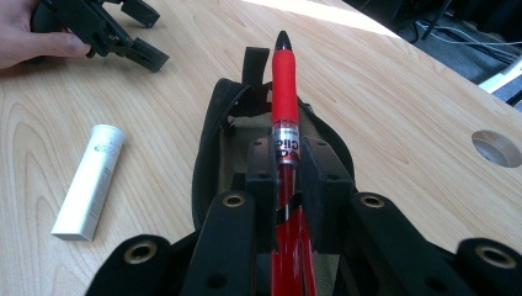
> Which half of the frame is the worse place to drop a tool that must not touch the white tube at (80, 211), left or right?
Left.
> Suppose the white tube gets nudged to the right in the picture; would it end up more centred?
Yes.
